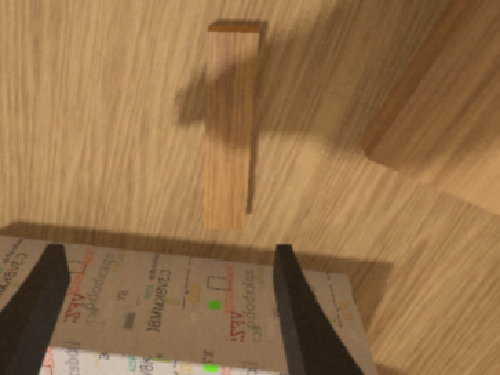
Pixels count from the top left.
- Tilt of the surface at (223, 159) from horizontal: 0°
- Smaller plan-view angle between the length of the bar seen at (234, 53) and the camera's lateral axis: 86°
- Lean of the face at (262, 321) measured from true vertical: 0°
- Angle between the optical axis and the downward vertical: 31°
